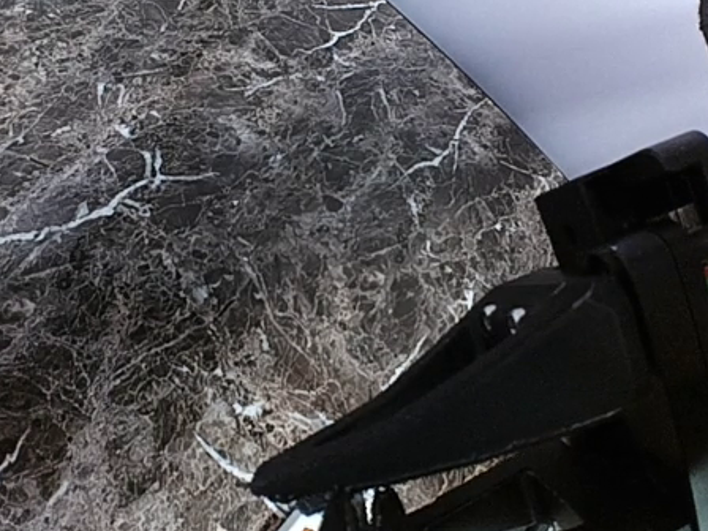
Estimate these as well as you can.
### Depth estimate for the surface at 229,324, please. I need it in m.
The depth is 0.337 m.

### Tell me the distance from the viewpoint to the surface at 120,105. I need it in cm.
The depth is 37.2 cm.

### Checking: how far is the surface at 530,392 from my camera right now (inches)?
I'd say 3.3 in.

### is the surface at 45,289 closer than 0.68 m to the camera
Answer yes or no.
Yes

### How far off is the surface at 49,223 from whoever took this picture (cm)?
30.8 cm, roughly.

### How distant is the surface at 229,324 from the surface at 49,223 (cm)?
~13.4 cm

